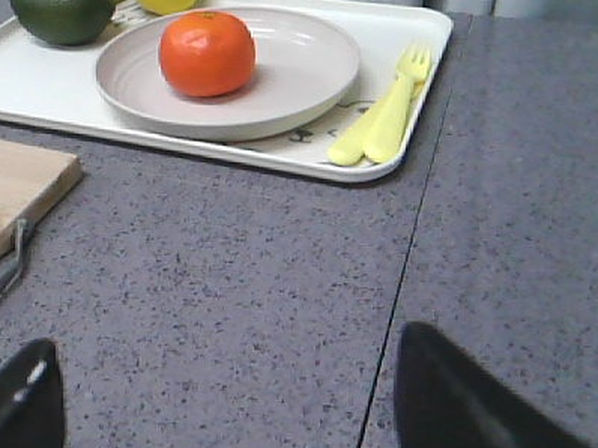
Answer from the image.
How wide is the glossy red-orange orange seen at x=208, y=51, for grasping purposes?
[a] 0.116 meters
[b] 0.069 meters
b
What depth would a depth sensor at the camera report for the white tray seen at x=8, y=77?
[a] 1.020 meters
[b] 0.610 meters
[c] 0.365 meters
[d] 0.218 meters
b
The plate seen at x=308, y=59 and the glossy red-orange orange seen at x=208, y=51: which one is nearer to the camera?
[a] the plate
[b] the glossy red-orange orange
b
